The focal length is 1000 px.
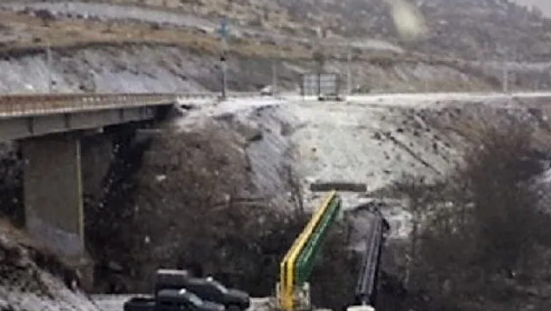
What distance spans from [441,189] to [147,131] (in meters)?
15.7

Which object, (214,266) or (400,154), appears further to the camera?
(400,154)

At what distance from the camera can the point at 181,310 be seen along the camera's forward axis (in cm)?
2828

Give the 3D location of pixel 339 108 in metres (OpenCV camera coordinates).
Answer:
(4.16, -3.06, 64.83)

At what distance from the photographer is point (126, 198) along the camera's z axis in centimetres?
4825

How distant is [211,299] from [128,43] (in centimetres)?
4576

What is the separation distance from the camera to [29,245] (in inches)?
930

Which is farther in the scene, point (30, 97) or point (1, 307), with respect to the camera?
point (30, 97)

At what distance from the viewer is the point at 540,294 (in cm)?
4196

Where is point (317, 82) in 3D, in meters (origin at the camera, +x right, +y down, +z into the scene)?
(3.02, -5.16, 71.34)

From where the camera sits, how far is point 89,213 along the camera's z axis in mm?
47530

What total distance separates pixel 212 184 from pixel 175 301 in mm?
20340

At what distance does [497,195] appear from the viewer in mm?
47138

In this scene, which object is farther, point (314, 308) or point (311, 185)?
point (311, 185)

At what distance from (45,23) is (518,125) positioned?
123ft

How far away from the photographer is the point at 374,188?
174 ft

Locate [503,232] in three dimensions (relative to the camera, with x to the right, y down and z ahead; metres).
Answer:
(10.34, 3.48, 44.79)

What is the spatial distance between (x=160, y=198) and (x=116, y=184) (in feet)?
11.1

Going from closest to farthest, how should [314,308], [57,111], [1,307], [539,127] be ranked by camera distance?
[1,307] < [314,308] < [57,111] < [539,127]

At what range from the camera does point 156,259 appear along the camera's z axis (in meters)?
42.5

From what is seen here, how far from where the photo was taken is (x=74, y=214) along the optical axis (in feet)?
136

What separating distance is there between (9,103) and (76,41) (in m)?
36.4

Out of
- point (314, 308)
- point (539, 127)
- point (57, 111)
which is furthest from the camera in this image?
point (539, 127)
